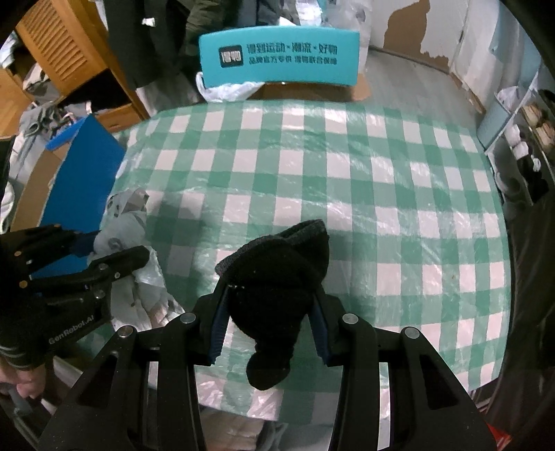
[INFO] the teal box at (x=277, y=56)/the table at (x=347, y=173) closer to camera: The table
[INFO] farther from camera (the rolled sock at (x=277, y=277) vs the surface at (x=376, y=383)): The rolled sock at (x=277, y=277)
[INFO] 3D distance between the surface at (x=353, y=143) and the table at (x=347, y=173): 5 cm
